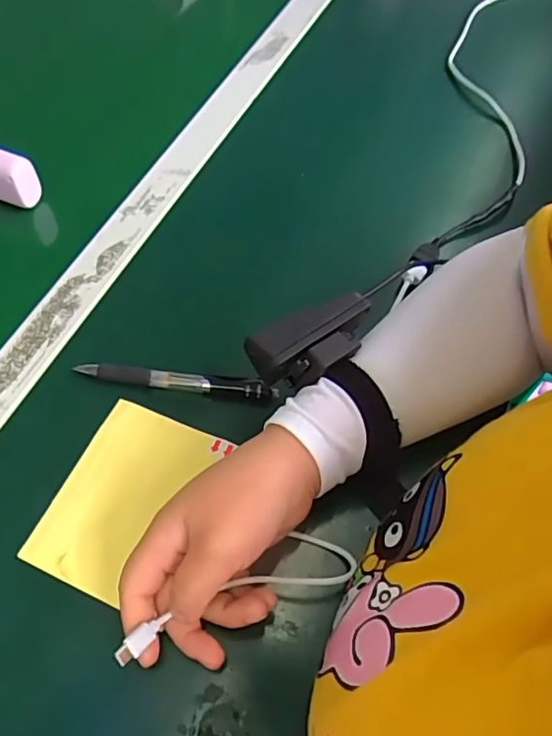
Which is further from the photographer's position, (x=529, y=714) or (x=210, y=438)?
(x=210, y=438)

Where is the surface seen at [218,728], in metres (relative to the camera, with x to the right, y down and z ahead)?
(-0.030, 0.187, 0.265)

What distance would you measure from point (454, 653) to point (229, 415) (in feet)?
0.711

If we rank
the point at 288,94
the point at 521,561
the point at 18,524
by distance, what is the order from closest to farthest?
the point at 521,561
the point at 18,524
the point at 288,94

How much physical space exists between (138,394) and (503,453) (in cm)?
23.1

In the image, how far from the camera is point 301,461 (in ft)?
0.909

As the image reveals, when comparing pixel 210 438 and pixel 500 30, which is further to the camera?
pixel 500 30

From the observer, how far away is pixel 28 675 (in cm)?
28.0

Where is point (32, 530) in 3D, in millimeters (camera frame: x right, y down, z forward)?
(-150, 101, 317)

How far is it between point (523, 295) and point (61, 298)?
317 mm

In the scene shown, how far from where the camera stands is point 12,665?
281mm

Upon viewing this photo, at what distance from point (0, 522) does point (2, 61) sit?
664mm

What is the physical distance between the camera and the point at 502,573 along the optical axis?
0.219m

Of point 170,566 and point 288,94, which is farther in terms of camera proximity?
point 288,94

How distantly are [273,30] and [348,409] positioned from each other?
48.2cm

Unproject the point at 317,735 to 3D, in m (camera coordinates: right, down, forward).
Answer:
(0.017, 0.154, 0.218)

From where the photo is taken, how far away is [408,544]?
10.62 inches

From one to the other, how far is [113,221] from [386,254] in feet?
0.785

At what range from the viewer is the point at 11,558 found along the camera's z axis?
1.008 ft

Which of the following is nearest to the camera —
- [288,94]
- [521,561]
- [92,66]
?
[521,561]

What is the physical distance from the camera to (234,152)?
1.622 feet

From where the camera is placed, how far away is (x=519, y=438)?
26.3 cm

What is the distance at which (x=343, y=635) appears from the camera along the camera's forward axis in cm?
24.8
